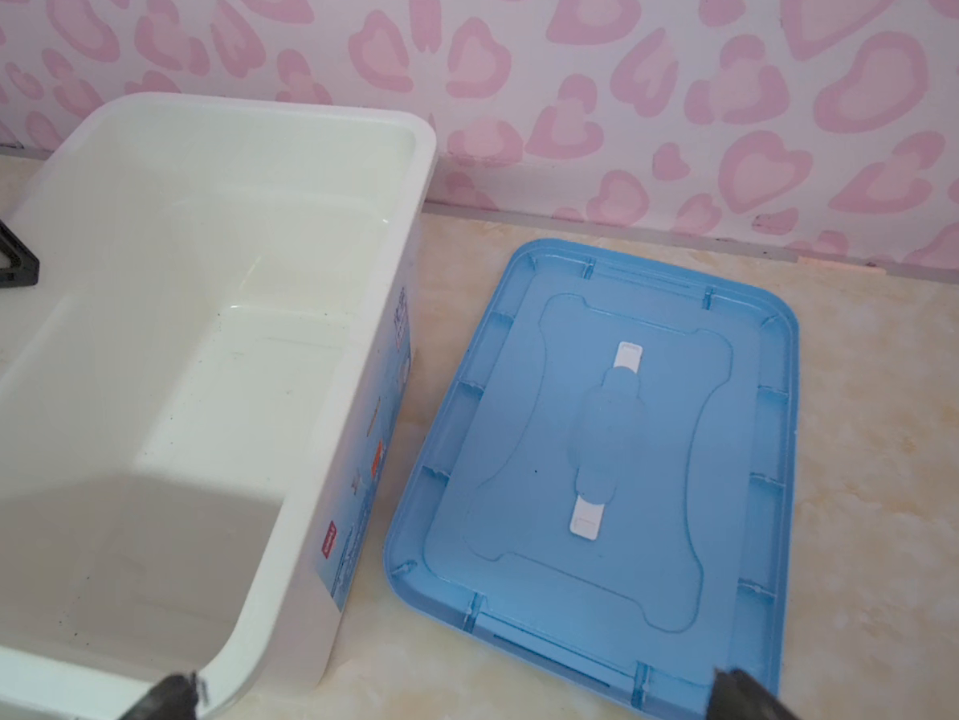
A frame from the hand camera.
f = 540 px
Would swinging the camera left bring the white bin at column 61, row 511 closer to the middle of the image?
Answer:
yes
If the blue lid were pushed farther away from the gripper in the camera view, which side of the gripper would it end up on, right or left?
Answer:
right
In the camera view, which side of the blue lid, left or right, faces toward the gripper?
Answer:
left
